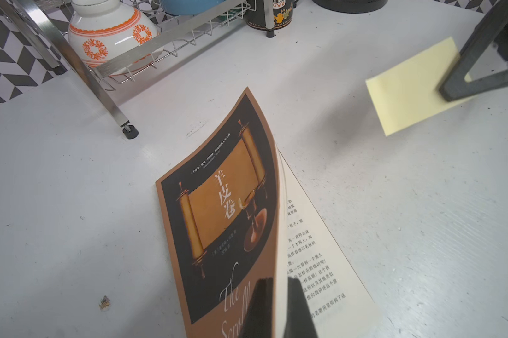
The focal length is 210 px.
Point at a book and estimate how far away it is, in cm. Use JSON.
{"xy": [247, 231], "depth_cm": 16.4}
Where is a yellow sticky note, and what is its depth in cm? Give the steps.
Position in the image: (405, 94)
Opposite edges: (407, 60), (432, 115)
Size in pixels = √((432 - 407)² + (115 - 60)²) = 60 px
Physical size ≈ 5.1 cm
Depth = focal length × physical size / size in pixels = 210 × 5.1 / 60 = 17.9 cm
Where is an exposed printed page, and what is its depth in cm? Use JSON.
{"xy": [344, 310], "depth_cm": 18.0}
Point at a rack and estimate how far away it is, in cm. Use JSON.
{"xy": [30, 9], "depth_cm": 18.2}
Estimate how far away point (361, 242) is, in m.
0.209
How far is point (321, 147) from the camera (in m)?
0.271
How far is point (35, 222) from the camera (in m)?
0.235
